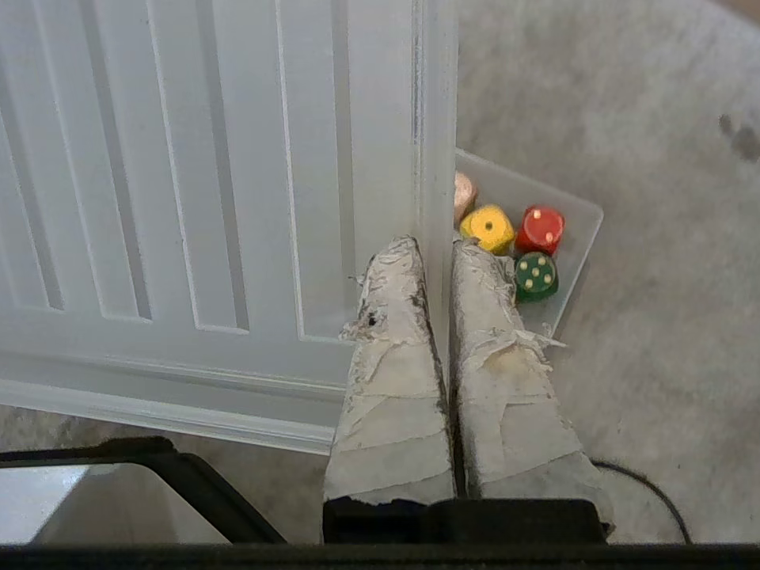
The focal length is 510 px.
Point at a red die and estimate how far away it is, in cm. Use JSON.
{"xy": [541, 228], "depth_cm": 59.6}
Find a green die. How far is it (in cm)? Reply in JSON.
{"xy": [536, 275], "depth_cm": 58.6}
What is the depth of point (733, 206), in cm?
63.1
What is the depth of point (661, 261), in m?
0.625
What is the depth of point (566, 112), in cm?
68.1
